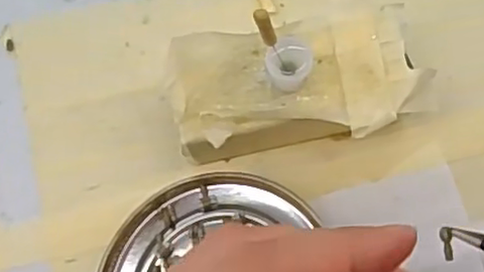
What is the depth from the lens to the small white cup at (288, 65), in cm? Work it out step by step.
Edge pixels: (288, 37), (288, 92)
True size across the view ≈ 1.7 cm
Apparent size = 92 - 37 = 55 px
Focal length ≈ 650 px
Depth = focal length × true size / apparent size = 650 × 1.7 / 55 = 20.1 cm
